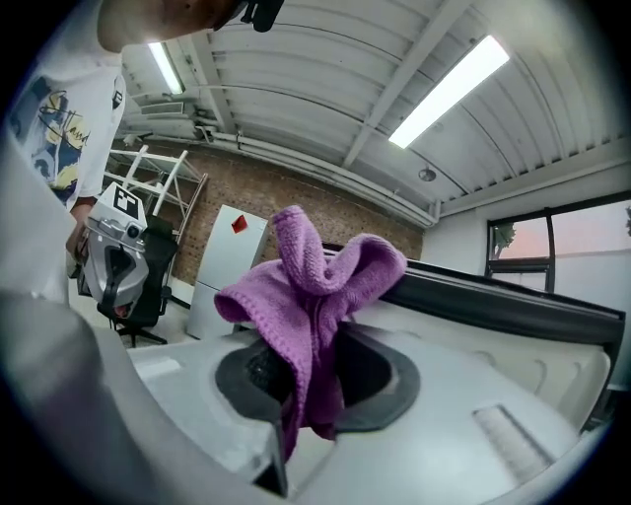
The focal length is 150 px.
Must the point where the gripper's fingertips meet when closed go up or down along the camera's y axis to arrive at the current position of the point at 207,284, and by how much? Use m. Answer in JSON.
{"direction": "down", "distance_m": 0.284}

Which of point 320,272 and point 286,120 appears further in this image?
point 286,120

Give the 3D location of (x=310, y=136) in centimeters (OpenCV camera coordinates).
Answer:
(-11.7, -144.9, 164.4)

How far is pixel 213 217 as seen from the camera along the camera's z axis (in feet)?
5.722

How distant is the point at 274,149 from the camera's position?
158.4 centimetres

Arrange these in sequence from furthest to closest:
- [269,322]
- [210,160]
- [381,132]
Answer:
1. [210,160]
2. [381,132]
3. [269,322]

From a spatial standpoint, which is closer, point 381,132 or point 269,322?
point 269,322

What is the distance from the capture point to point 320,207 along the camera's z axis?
6.652 ft

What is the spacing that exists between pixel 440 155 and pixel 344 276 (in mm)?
2008

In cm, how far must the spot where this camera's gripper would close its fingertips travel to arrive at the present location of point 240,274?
137.4

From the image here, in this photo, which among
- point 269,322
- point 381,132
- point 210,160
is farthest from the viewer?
point 210,160

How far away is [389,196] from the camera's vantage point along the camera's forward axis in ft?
5.959

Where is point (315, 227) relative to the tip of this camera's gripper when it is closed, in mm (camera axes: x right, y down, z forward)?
(-35, -347, 1893)

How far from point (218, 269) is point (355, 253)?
149.0 centimetres

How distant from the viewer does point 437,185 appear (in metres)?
1.638

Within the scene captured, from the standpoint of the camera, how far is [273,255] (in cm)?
187.6

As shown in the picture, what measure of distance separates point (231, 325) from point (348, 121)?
2.411 metres

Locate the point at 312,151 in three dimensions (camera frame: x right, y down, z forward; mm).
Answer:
(-102, -1411, 1918)

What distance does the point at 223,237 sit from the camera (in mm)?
1240

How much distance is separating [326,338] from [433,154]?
202.7cm

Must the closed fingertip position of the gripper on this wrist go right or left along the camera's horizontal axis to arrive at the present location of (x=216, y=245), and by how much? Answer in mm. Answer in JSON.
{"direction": "left", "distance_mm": 952}

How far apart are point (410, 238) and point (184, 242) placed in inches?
135.63

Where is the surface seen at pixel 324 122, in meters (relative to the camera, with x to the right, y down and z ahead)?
(0.065, -1.433, 1.385)

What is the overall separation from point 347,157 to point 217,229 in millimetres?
1643

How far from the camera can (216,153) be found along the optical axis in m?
1.764

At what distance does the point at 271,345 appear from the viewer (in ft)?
0.223

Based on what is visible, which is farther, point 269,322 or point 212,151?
point 212,151
